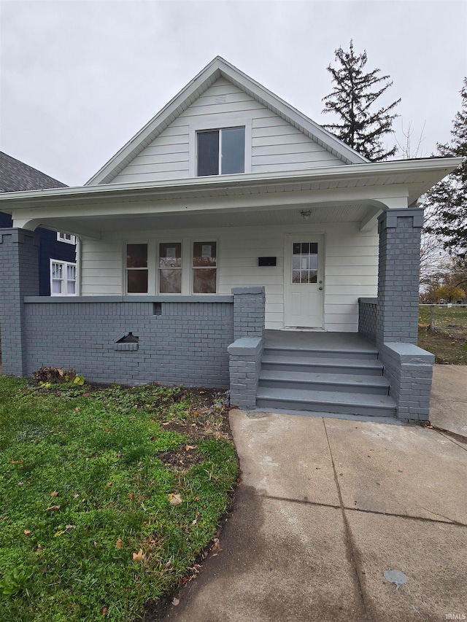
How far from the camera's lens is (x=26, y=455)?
2844 millimetres

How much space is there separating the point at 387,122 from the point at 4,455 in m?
21.8

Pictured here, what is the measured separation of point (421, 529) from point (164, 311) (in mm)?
4154

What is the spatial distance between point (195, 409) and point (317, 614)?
2.79m

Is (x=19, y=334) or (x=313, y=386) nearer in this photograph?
(x=313, y=386)

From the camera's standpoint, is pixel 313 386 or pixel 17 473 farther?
pixel 313 386

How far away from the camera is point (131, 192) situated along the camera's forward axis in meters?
5.05

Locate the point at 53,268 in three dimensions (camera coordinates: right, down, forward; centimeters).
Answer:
(-745, -175, 1272)

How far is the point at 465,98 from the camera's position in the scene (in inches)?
519

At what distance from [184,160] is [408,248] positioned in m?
5.17

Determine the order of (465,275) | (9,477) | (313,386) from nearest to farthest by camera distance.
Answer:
(9,477)
(313,386)
(465,275)

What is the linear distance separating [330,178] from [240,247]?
3.00 metres

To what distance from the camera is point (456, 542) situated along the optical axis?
193 cm

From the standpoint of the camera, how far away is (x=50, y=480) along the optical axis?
8.03 feet

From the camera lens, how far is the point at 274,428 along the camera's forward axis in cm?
353

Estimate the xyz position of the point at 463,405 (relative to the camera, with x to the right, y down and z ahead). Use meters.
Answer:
(3.23, 1.32, 4.30)

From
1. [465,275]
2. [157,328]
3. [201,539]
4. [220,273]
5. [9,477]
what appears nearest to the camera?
[201,539]

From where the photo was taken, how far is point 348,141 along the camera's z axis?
1808 centimetres

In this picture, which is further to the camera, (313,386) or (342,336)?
(342,336)

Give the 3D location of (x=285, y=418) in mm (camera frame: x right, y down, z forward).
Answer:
(645, 1335, 3797)

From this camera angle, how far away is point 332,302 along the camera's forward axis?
6.67 m

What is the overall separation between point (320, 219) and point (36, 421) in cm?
594

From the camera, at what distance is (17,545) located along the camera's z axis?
5.96ft
